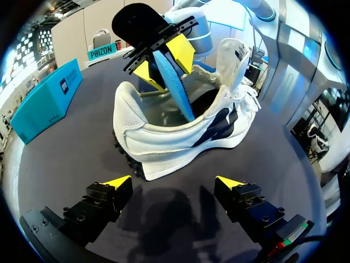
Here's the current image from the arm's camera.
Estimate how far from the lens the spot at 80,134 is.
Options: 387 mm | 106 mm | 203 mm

203 mm

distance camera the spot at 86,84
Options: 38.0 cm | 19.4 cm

38.0 cm

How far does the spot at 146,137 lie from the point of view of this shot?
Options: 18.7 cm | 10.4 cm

10.4 cm

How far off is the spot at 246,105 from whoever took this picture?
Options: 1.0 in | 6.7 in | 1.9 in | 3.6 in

6.7 in

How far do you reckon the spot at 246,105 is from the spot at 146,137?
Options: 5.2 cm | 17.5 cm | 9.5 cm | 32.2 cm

17.5 cm

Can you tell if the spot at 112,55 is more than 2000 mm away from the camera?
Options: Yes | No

No

